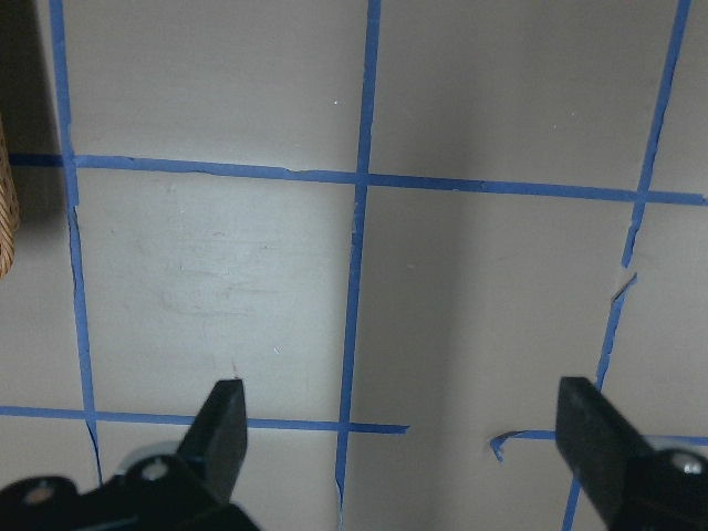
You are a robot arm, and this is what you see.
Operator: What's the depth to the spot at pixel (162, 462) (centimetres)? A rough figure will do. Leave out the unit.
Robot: 10
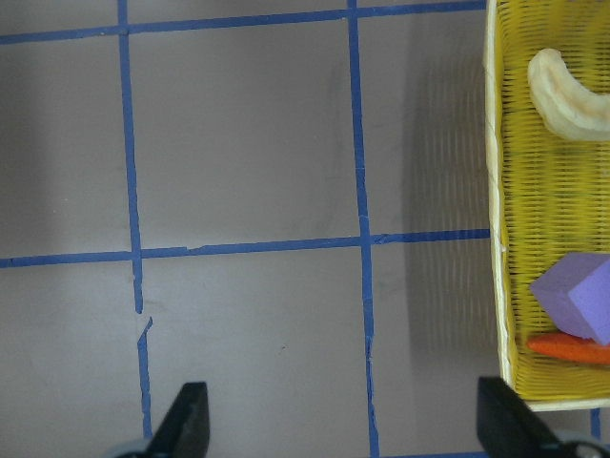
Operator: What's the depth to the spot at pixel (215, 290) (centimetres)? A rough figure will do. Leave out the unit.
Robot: 47
